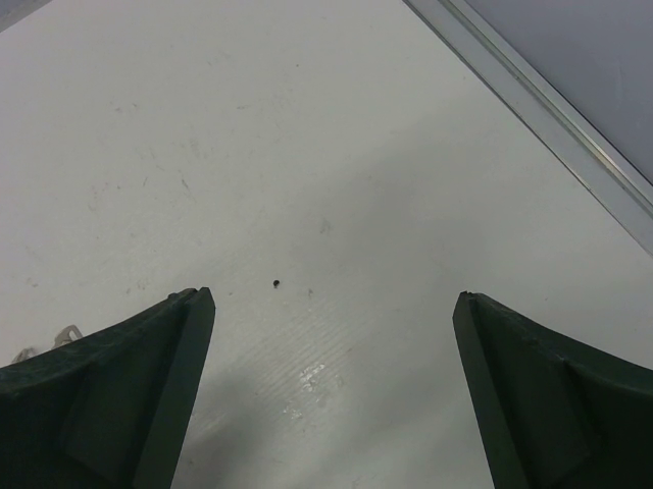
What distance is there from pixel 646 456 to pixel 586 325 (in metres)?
0.288

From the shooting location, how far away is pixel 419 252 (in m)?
0.340

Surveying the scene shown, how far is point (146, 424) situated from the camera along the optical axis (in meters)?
0.102

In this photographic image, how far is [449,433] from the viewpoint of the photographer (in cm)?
30.2

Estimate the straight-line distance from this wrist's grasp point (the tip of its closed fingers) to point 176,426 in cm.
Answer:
6.0

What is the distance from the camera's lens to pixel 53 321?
36.9cm

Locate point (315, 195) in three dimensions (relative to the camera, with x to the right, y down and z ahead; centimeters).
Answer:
(-0.8, -4.1, 36.6)

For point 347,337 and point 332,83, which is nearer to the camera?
point 347,337

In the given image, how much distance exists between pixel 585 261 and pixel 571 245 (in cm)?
1.5

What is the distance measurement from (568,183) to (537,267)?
0.073m

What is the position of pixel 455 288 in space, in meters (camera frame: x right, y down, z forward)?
(0.097, 0.033, 0.328)

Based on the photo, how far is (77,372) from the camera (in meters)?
0.079

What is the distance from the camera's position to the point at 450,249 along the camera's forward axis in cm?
33.7

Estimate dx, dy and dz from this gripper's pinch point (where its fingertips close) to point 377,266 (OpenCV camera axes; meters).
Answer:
(0.037, -0.001, 0.192)

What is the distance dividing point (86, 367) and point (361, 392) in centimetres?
26.0

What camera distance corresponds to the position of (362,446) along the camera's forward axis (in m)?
0.308

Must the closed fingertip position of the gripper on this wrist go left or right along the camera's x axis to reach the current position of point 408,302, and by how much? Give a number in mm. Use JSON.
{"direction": "right", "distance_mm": 60}

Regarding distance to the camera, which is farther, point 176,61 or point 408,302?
point 176,61

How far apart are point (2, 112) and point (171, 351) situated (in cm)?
45.4

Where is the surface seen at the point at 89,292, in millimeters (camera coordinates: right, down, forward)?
(-196, 40, 371)

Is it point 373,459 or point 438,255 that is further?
point 438,255

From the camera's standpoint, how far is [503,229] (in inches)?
13.20

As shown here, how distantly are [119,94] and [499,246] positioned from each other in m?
0.370

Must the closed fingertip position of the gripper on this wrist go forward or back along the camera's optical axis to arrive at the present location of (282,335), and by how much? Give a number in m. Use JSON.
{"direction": "forward", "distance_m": 0.188}

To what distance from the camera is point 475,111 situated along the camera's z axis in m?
0.365

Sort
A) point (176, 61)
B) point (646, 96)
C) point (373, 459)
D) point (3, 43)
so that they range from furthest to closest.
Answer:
point (3, 43)
point (176, 61)
point (646, 96)
point (373, 459)

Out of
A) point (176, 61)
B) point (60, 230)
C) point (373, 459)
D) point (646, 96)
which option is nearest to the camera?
point (373, 459)
